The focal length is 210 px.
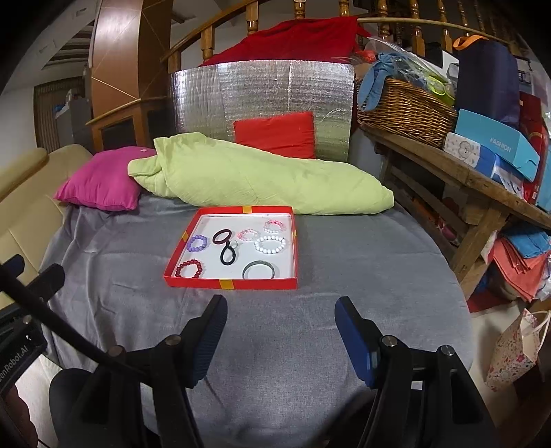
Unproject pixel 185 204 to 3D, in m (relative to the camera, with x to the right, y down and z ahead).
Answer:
(-0.311, -0.128, 0.651)

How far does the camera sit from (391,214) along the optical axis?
0.604 meters

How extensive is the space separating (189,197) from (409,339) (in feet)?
2.150

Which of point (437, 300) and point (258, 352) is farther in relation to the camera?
point (437, 300)

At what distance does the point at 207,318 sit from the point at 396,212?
2.236 feet

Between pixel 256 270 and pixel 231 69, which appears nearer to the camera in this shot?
pixel 256 270

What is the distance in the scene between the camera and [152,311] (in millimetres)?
338

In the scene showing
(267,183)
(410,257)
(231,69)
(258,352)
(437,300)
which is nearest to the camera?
(258,352)

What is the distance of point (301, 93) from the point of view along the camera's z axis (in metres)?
0.884

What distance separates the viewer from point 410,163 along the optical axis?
36.69 inches

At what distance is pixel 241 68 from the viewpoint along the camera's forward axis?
791 mm

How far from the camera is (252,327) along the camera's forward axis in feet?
1.069

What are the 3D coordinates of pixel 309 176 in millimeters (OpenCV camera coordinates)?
(88, -190, 585)

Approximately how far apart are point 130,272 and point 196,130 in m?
0.928

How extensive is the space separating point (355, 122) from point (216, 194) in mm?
872

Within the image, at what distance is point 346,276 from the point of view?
414 millimetres

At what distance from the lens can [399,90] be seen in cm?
51.2

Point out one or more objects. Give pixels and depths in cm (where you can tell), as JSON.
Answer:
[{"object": "black hair tie", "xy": [228, 257]}, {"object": "green quilt", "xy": [258, 179], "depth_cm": 57.1}, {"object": "pink pillow", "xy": [100, 186]}, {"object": "purple bead bracelet", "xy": [197, 242]}, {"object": "grey-green bangle", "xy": [259, 271]}, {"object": "red bead bracelet", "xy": [189, 269]}]
